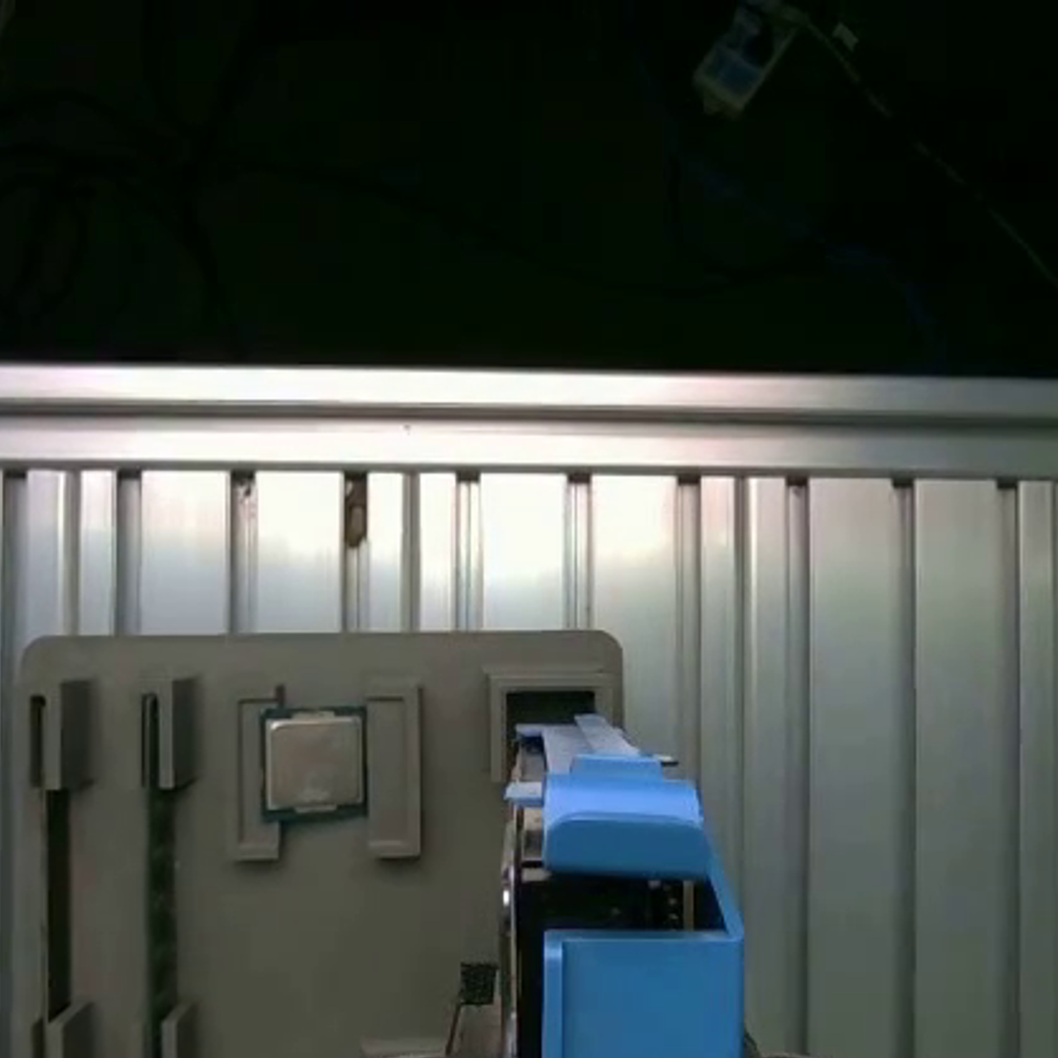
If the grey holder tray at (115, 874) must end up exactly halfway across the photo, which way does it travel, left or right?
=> right
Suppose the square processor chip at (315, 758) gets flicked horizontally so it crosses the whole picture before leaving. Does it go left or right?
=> right
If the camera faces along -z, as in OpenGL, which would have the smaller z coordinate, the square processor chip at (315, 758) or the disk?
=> the square processor chip
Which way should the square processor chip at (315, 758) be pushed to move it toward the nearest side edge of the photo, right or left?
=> left
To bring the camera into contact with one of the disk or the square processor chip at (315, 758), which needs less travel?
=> the disk
